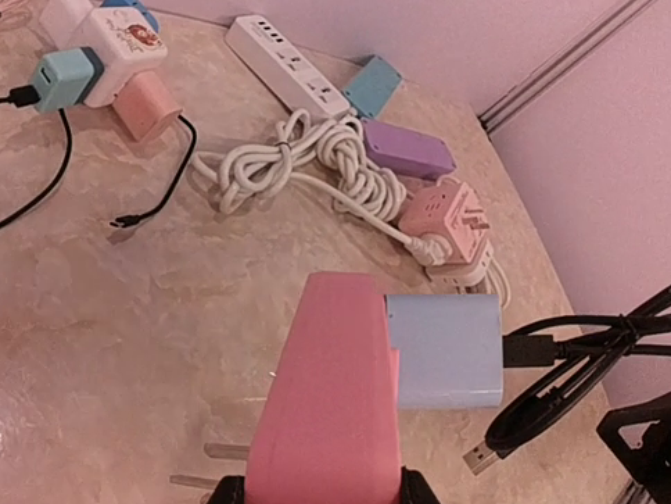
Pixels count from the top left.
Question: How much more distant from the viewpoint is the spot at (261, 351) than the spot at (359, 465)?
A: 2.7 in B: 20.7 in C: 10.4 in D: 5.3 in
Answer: C: 10.4 in

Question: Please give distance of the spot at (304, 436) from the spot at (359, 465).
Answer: 0.5 in

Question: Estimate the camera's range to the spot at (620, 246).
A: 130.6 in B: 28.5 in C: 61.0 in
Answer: B: 28.5 in

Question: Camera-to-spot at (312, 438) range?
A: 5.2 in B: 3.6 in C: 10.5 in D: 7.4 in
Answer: B: 3.6 in

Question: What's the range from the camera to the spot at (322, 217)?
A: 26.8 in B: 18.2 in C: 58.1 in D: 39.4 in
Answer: B: 18.2 in

